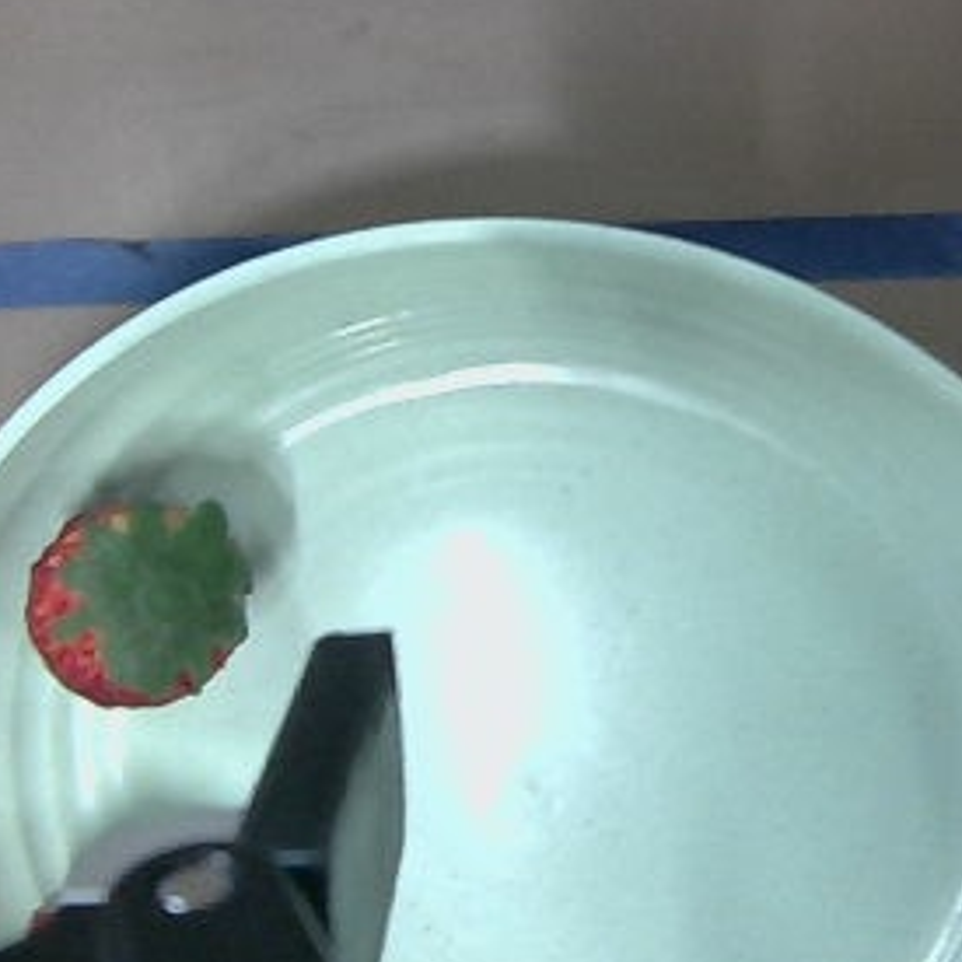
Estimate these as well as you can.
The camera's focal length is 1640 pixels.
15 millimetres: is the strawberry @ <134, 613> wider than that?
yes
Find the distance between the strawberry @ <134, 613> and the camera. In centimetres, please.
22.4 centimetres or so.
